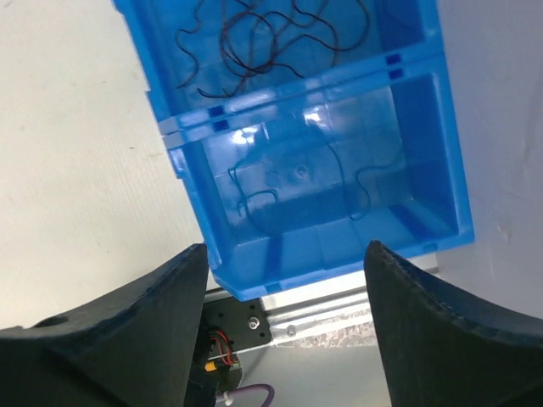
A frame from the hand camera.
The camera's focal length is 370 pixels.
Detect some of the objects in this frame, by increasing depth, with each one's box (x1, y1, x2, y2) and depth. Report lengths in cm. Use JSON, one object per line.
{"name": "blue plastic bin", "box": [115, 0, 442, 122], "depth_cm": 36.0}
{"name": "blue plastic bin", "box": [115, 0, 473, 300], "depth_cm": 40.1}

